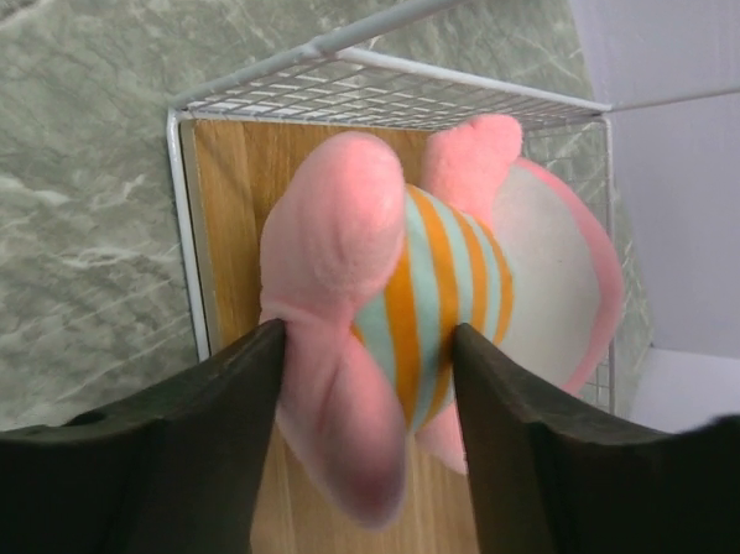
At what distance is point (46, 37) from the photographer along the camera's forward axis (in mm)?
143

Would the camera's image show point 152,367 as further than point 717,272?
No

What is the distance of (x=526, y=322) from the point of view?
0.17 metres

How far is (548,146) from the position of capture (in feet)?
1.24

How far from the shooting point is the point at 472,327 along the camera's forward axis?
140mm

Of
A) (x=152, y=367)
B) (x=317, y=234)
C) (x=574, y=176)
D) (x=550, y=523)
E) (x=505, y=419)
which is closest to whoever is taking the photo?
(x=550, y=523)

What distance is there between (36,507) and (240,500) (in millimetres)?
62

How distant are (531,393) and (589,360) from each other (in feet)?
0.34

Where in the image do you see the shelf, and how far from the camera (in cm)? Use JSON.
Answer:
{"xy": [386, 66], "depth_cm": 12.4}

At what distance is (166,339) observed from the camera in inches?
6.81

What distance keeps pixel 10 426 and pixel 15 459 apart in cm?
12.3

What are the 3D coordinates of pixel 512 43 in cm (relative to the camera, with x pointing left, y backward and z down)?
(-9.9, -33.1, -16.1)

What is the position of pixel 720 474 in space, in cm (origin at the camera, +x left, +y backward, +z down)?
(-2.5, -3.4, 1.4)

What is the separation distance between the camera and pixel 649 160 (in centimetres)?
46.9

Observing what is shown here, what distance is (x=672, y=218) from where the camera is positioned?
503 millimetres

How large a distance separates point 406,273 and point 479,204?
0.05 metres

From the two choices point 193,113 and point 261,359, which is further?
point 193,113

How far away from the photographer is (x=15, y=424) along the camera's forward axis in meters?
0.14
